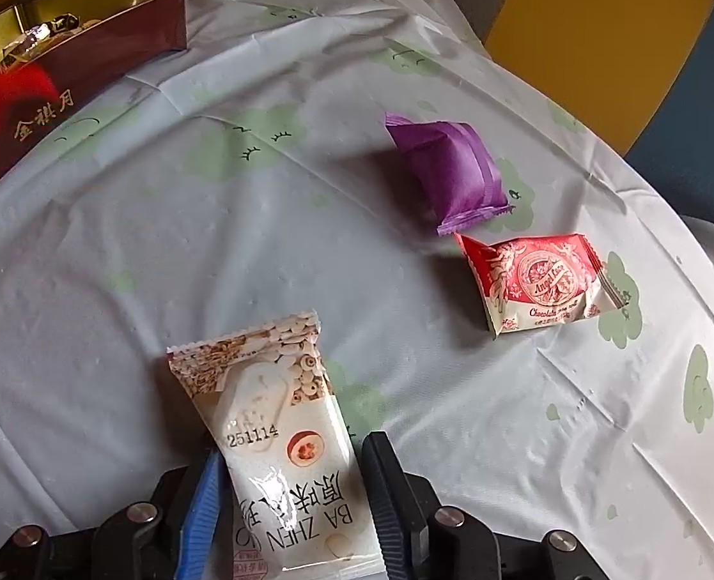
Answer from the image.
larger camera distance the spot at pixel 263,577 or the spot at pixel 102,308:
spot at pixel 102,308
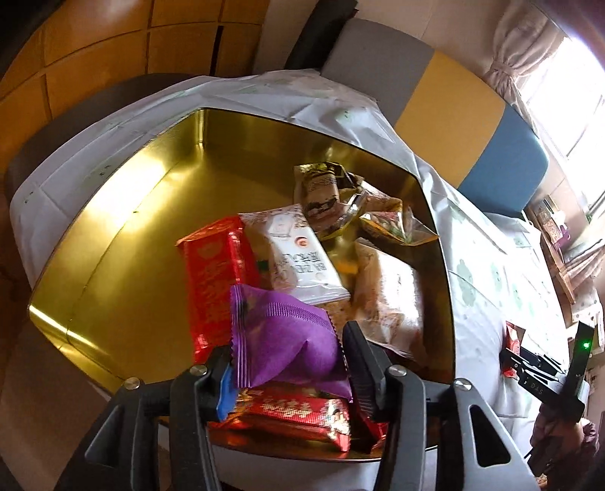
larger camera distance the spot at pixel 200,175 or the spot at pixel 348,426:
spot at pixel 200,175
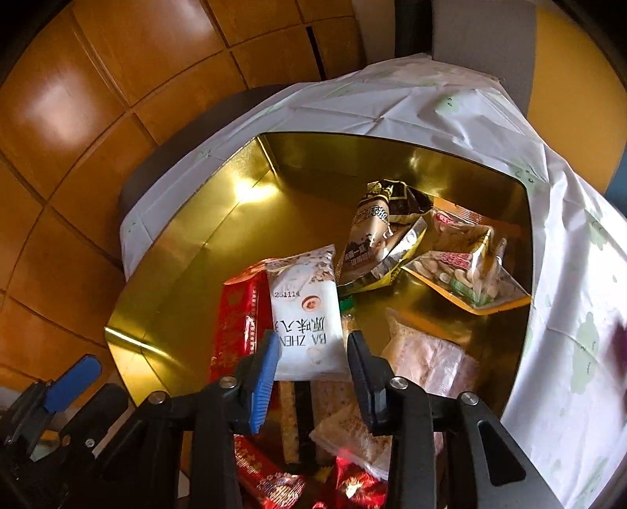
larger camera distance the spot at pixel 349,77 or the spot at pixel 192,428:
spot at pixel 349,77
